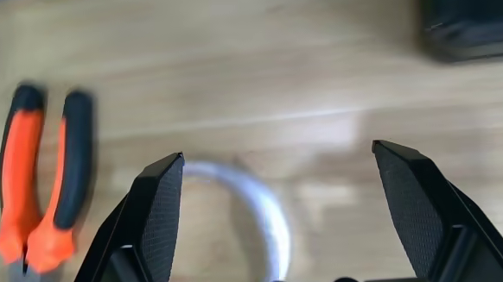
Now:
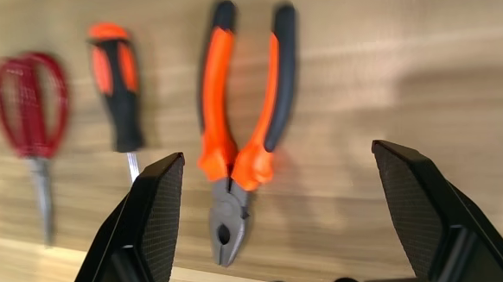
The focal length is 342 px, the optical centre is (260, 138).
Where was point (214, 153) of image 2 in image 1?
[10, 232]
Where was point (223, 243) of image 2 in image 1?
out of view
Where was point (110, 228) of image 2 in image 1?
on the gripper
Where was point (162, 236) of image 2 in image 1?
on the gripper
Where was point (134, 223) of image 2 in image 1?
on the gripper
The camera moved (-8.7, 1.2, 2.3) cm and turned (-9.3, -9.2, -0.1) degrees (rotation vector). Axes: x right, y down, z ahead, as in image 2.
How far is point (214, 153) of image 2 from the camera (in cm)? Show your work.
Match in image 1: (10, 232)
Lens distortion: small
Without the rotation = (10, 232) rotated by (9.3, 9.2, 0.1) degrees = (91, 168)
Disparity in x = 91 - 214 = -123 px
Pixels from centre = 91 - 260 = -169 px
Depth = (focal length * move right - pixels from centre * move ahead) / disparity = (342 * (-8.7) - (-169) * 2.3) / (-123) = (-2975.4 - (-388.7)) / (-123) = -2586.7 / (-123) = 21.0 cm
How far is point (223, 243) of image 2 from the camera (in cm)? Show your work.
Match in image 1: out of view, so can't triangulate
Depth by eye ≈ 21.4 cm
